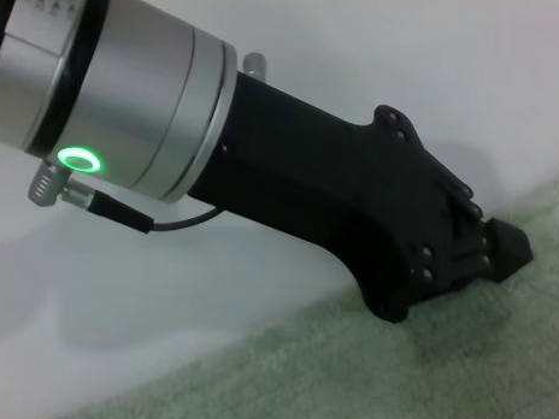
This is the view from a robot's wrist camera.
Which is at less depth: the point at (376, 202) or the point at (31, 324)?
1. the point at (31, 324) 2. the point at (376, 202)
2. the point at (376, 202)
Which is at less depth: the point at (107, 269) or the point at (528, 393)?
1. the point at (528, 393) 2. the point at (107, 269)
1. the point at (528, 393)
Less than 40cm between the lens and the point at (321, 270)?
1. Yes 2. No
1. Yes
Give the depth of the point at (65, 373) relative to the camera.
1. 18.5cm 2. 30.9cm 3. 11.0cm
2. 30.9cm
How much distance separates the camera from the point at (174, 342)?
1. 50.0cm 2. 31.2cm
2. 31.2cm
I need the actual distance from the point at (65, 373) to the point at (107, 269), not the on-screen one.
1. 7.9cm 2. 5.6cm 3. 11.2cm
2. 5.6cm
